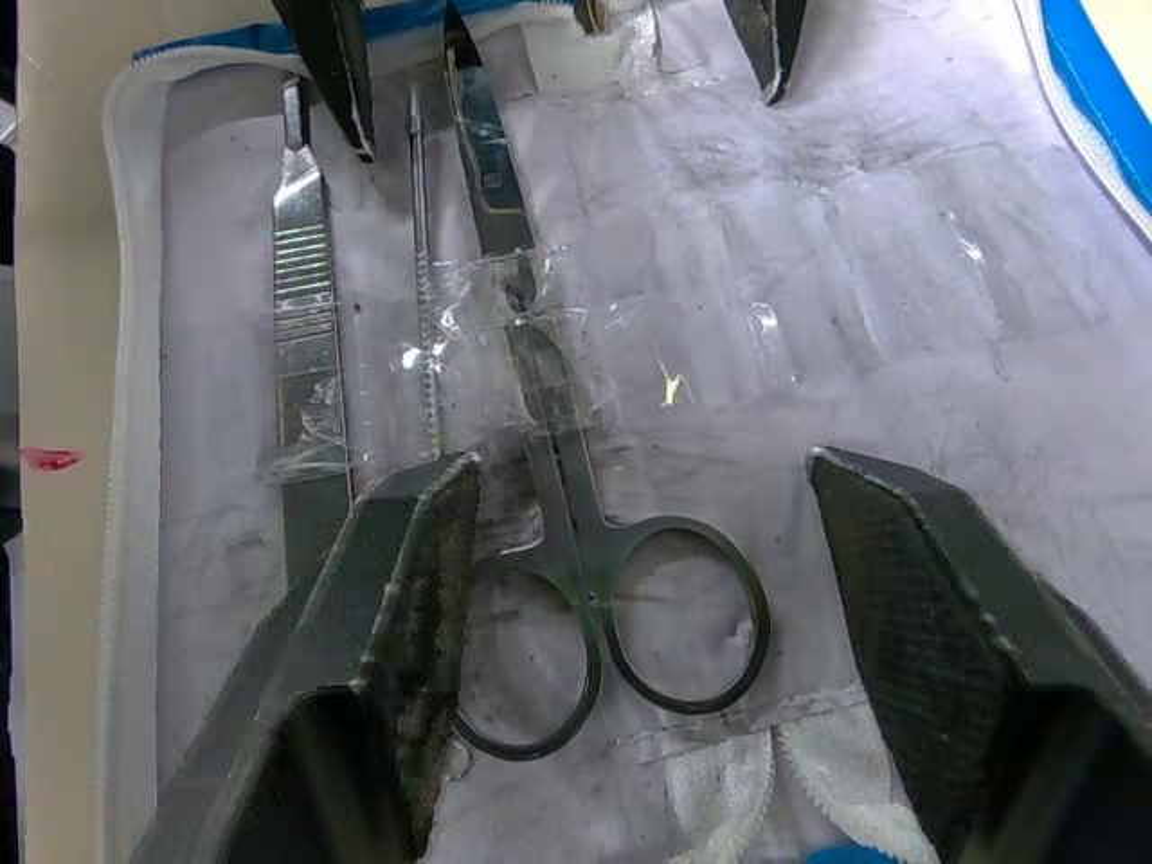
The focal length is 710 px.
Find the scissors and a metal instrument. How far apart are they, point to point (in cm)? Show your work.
Scissors: pixel (582, 557), depth ≈ 10.3 cm
Metal instrument: pixel (310, 391), depth ≈ 11.4 cm
Difference in the image plane ≈ 5.0 cm
Depth difference = 11.4 − 10.3 = 1.1 cm
Total distance = √(difference in the image plane² + depth difference²) = √(5.0² + 1.1²) = 5.1 cm
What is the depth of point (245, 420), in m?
0.114
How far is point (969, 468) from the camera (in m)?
0.107
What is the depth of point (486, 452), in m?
0.109
